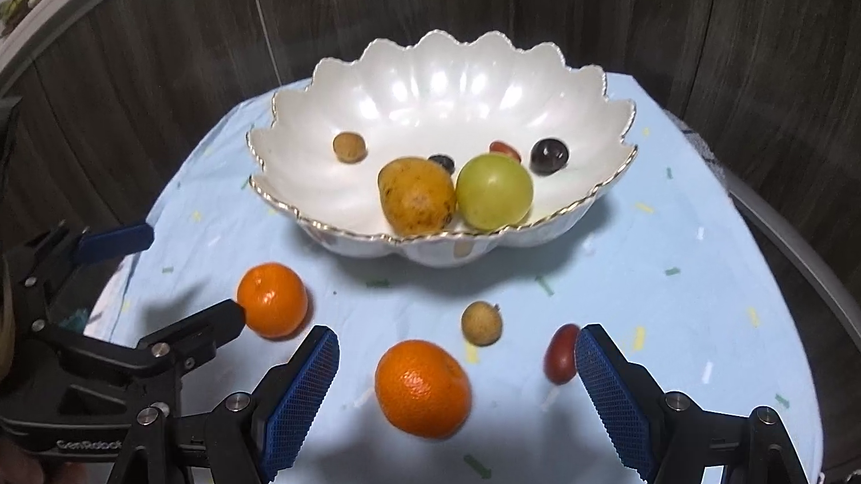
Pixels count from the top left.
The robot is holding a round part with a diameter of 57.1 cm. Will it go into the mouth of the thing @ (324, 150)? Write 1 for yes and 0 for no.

0

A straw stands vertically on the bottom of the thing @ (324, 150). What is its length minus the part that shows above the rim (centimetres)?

6.3 cm

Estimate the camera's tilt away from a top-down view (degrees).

40 degrees

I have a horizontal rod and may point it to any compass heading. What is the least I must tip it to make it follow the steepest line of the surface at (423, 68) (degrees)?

49 degrees

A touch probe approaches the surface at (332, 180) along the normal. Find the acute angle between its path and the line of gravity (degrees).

22 degrees

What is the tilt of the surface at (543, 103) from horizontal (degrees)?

50 degrees

